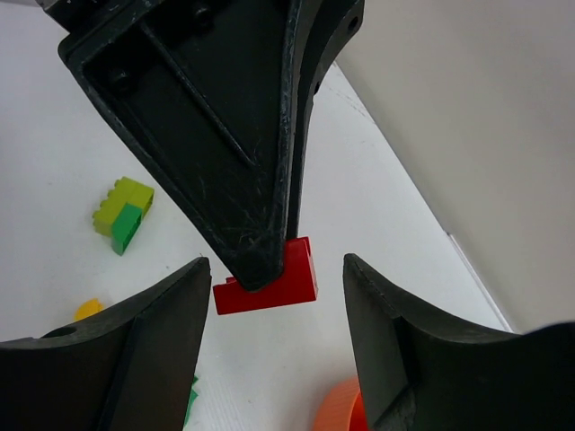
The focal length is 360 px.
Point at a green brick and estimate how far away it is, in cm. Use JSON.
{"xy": [128, 220], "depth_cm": 38.1}
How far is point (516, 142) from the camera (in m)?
0.547
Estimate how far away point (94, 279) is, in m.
0.366
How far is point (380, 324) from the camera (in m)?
0.089
